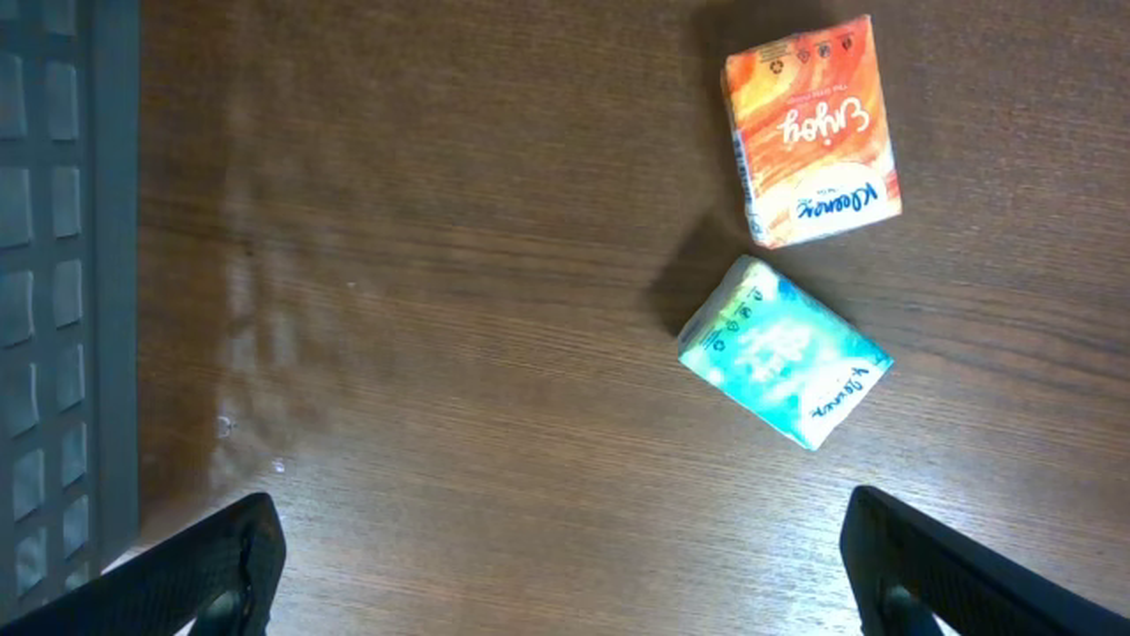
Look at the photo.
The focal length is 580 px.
Which way should the camera pan to push the green packet at pixel 767,343 out of the frame as quickly as possible: right or left?
left
Would pulling the orange packet at pixel 802,87 to the right bring it closer to the centre of the photo?
no
If you spun the picture half a turn, which of the orange packet at pixel 802,87 or the green packet at pixel 767,343 would sit lower in the frame?
the orange packet
